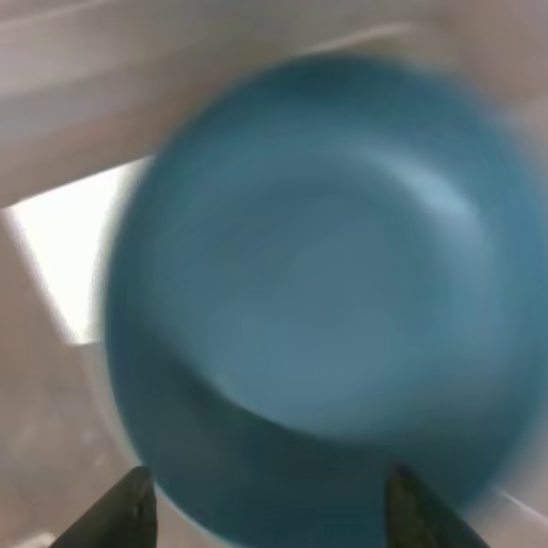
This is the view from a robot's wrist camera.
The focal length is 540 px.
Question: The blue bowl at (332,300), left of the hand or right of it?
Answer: The blue bowl at (332,300) lies to the gripper's right.

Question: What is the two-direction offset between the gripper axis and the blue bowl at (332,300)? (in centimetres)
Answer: Aligning the claw with the blue bowl at (332,300) in the gripper's own frame takes 3 centimetres right and 4 centimetres down.

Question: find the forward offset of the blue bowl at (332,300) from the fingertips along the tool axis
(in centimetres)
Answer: The blue bowl at (332,300) lies ahead of the gripper tips, along the gripper axis, by 17 centimetres.

